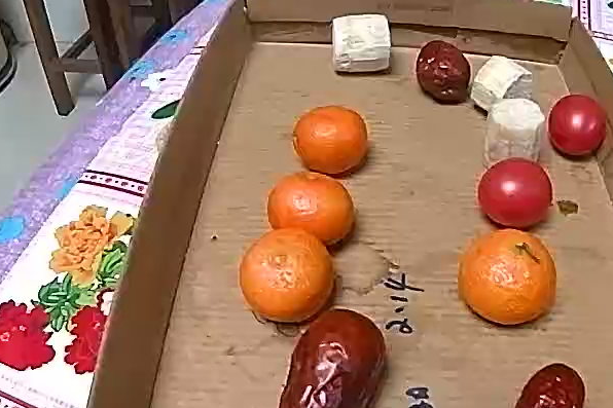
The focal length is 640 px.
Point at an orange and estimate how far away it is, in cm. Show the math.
Position in the image: (285, 276)
Edges: (239, 275), (334, 275)
Size in pixels = 334 - 239 = 95 px
Actual size ≈ 3.4 cm
Depth = focal length * actual size / size in pixels = 640 * 3.4 / 95 = 22.9 cm
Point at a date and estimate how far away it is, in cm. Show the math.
Position in the image: (336, 365)
Edges: (289, 368), (375, 396)
Size in pixels = sqrt((375 - 289)^2 + (396 - 368)^2) = 90 px
Actual size ≈ 2.9 cm
Depth = focal length * actual size / size in pixels = 640 * 2.9 / 90 = 20.6 cm
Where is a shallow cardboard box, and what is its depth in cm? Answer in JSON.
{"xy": [188, 360], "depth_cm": 22.3}
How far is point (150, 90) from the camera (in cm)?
34.0
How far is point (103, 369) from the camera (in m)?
0.180
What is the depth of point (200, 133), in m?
0.283
